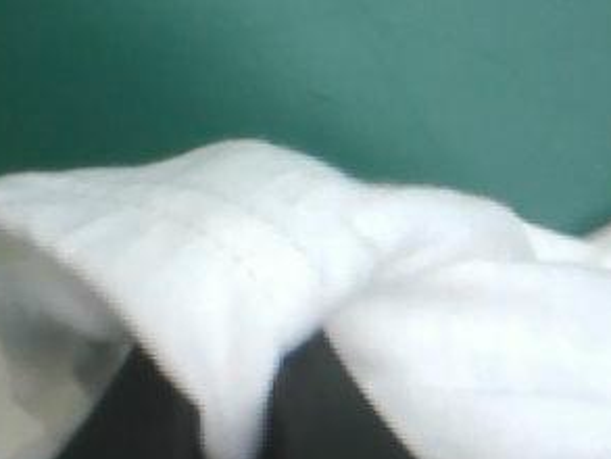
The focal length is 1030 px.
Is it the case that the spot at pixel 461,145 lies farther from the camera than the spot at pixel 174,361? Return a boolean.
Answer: True
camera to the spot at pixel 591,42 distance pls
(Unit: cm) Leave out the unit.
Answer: 22.7
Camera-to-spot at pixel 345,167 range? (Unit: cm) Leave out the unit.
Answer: 22.4
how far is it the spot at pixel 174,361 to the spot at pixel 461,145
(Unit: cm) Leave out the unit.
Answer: 14.0
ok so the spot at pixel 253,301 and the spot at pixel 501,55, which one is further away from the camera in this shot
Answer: spot at pixel 501,55
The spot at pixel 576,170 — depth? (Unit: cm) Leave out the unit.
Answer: 23.0
